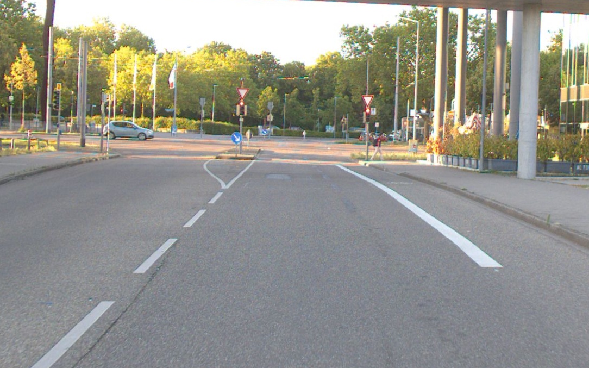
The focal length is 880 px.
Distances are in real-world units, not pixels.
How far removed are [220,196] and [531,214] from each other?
721 centimetres

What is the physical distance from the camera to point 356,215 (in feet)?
50.4

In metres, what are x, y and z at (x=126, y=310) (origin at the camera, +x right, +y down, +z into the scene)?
(-1.37, 0.98, 7.38)

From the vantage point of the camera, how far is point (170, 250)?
1083cm

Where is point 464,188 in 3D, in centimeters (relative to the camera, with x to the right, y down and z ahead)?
(414, 10, 2122)

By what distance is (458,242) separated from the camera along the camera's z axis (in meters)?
11.7

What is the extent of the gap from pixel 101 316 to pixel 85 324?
341mm

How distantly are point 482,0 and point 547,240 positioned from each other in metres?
18.2

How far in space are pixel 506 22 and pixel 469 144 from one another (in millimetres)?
12042

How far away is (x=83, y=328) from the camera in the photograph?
6749mm

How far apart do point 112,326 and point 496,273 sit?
419cm

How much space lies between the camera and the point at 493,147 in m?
33.6

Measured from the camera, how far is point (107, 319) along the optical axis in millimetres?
7070

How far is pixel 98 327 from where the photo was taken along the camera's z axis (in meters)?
6.78

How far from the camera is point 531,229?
13.1 metres

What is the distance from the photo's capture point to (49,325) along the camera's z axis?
6892 mm

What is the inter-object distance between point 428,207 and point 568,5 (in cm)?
1473

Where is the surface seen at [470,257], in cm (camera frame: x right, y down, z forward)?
(207, 83, 1031)
